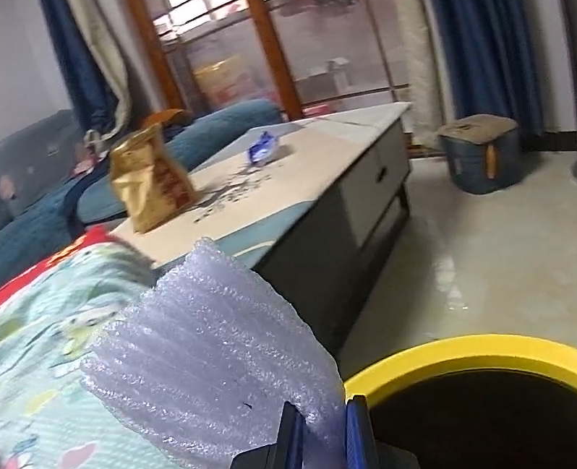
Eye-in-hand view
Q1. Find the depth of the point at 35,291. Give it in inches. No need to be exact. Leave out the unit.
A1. 22

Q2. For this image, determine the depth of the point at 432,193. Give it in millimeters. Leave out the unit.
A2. 1757

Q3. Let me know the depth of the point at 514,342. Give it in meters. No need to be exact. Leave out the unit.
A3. 0.30

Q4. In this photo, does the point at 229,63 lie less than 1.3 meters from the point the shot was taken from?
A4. No.

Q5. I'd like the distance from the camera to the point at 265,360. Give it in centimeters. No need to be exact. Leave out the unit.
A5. 11

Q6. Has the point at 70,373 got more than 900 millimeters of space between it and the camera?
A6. No.

